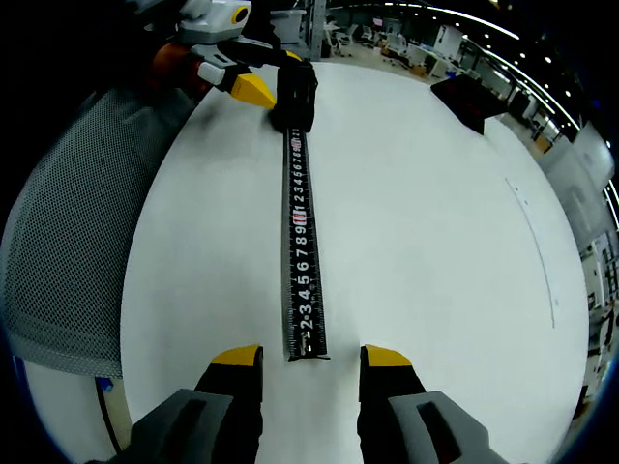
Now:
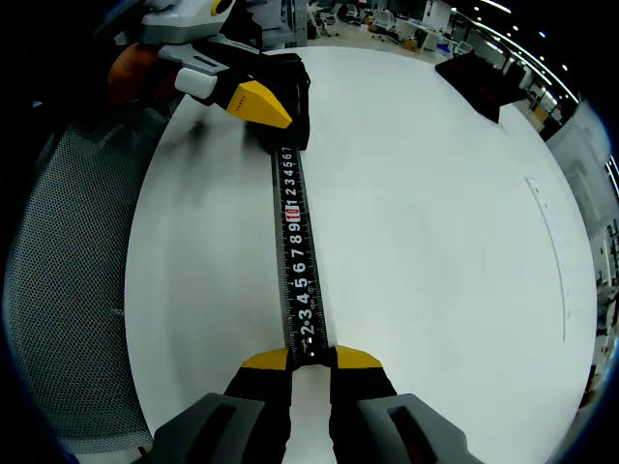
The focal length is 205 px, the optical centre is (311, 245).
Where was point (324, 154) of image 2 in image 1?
[324, 138]
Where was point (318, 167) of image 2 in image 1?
[319, 146]
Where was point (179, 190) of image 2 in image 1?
[204, 152]
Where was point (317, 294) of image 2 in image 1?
[309, 215]
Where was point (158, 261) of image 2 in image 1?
[175, 199]
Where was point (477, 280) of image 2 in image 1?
[451, 243]
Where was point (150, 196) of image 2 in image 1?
[176, 155]
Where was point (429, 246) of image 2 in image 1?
[405, 207]
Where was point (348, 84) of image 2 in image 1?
[351, 94]
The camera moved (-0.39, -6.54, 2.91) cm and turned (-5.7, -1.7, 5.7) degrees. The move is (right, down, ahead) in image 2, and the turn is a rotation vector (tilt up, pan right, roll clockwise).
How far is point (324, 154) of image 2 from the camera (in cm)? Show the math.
Same point in image 1: (324, 138)
Lens distortion: too large to triangulate
Depth ≈ 17.8 cm
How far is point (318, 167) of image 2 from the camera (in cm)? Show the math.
Same point in image 1: (319, 146)
Lens distortion: too large to triangulate
Depth ≈ 17.3 cm
